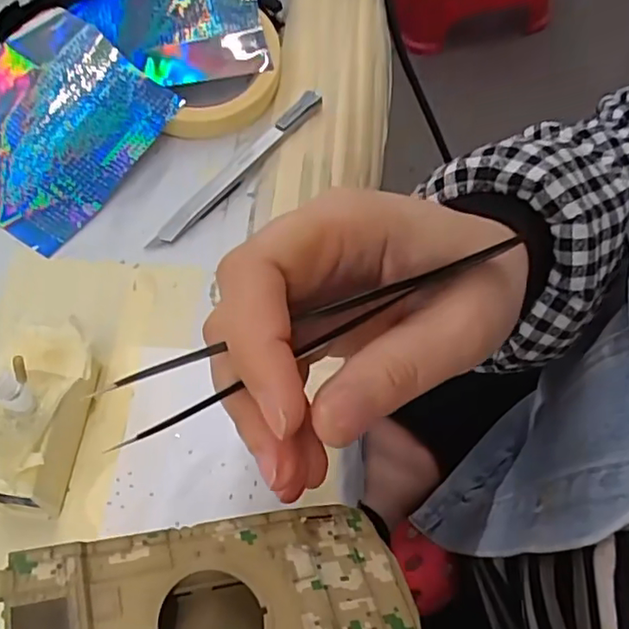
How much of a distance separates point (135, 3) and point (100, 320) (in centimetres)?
21.1

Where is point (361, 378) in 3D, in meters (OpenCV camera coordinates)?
(0.012, 0.018, 0.155)

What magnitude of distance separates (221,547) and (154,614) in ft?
0.076

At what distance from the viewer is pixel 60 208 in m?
0.339

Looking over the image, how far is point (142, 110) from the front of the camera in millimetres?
362

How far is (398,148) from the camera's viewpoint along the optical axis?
1553 millimetres

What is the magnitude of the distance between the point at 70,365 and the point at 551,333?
202 millimetres

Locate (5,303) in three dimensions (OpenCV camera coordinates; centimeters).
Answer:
(-16.7, -0.5, 30.6)

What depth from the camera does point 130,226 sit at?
0.335 meters

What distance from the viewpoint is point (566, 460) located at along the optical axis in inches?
10.24

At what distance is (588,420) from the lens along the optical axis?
0.253 meters

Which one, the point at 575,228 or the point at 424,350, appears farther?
the point at 575,228

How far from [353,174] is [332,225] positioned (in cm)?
20.1

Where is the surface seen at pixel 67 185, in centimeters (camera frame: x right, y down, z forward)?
(-14.5, -7.4, 34.6)

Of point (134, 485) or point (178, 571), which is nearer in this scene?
point (178, 571)

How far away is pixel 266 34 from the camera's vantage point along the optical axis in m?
0.389

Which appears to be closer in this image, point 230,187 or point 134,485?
point 134,485

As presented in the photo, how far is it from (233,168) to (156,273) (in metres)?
0.079

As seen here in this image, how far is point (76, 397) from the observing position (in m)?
0.246

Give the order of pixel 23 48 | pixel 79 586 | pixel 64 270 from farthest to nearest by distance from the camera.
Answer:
pixel 23 48, pixel 64 270, pixel 79 586

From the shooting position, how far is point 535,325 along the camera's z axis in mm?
248

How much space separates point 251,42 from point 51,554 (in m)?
0.337

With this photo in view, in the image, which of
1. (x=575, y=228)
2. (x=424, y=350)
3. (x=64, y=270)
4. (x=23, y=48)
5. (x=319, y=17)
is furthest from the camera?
(x=319, y=17)
